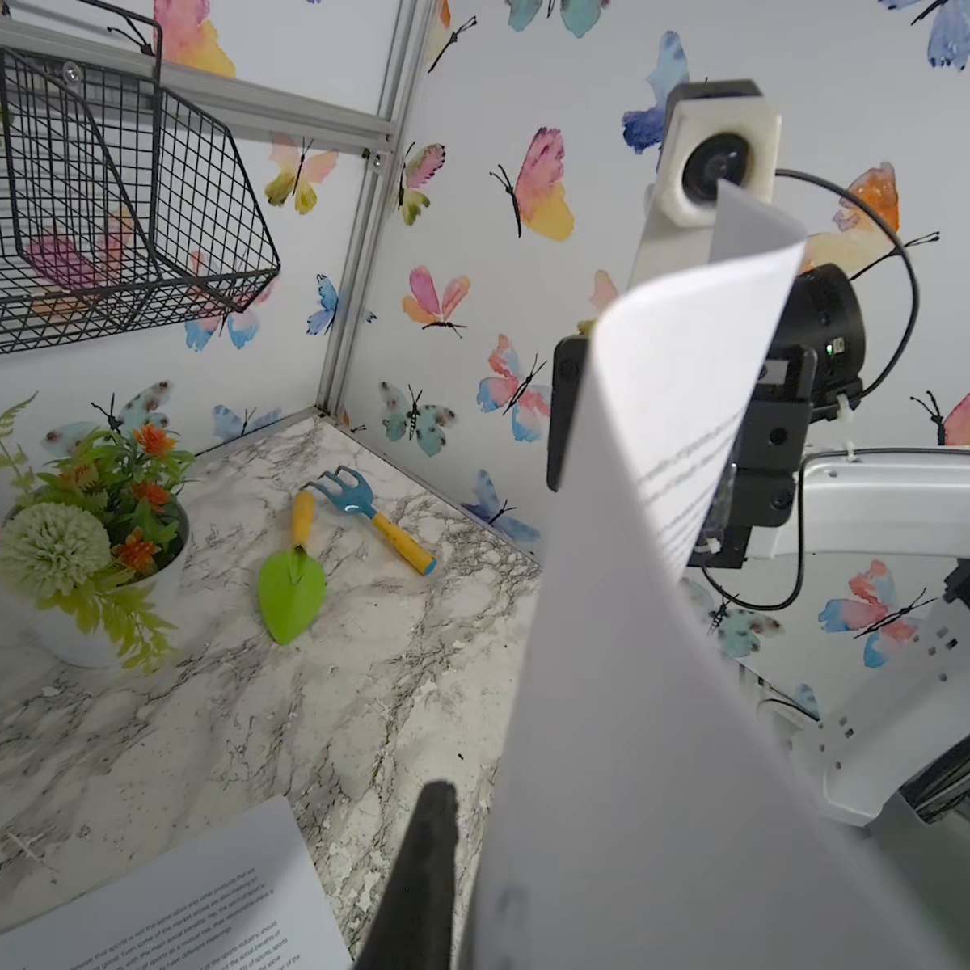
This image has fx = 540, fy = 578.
The distance from the fingertips to the potted plant is 39 cm.
